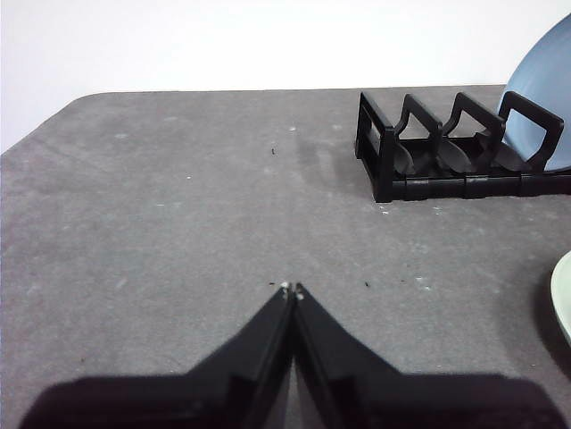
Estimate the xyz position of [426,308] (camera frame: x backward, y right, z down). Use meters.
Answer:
(-0.288, 0.095, 0.066)

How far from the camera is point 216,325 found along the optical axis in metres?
0.275

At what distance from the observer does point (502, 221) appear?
37.8 cm

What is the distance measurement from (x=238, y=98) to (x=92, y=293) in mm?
481

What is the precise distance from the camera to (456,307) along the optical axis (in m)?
0.288

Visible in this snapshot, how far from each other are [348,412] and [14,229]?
408 millimetres

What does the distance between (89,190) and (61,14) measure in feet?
1.397

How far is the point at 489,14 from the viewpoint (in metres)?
0.707

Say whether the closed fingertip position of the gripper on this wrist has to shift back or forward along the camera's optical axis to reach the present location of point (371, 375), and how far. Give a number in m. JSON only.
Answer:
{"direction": "back", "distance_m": 0.075}

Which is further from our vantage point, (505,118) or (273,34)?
(273,34)

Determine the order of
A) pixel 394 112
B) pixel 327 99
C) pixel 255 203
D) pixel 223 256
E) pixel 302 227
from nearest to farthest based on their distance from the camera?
pixel 223 256 → pixel 302 227 → pixel 255 203 → pixel 394 112 → pixel 327 99

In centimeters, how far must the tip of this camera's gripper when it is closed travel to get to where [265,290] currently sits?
17.3

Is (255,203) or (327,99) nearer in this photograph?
(255,203)

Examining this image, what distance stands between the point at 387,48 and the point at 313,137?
29.6cm

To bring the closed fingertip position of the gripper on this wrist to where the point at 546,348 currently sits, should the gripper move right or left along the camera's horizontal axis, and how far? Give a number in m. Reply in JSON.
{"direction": "right", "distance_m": 0.162}

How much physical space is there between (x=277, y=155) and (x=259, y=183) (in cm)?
7.5

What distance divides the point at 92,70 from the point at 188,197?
460mm

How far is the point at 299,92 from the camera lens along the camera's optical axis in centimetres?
73.1

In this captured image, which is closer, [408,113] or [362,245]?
[362,245]

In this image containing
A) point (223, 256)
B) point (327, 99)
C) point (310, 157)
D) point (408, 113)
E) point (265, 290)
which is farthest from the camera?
point (327, 99)

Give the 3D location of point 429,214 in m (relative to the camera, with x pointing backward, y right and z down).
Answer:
(-0.390, 0.132, -0.001)

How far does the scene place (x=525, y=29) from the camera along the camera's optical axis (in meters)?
0.723

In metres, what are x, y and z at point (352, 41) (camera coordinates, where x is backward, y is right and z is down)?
(-0.722, 0.108, -0.308)

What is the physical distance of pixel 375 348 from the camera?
10.23 inches

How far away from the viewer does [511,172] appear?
0.417m

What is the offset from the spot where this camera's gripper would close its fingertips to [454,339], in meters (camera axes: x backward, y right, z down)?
(-0.133, 0.106, 0.054)

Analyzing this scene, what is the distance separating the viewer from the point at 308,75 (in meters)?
0.749
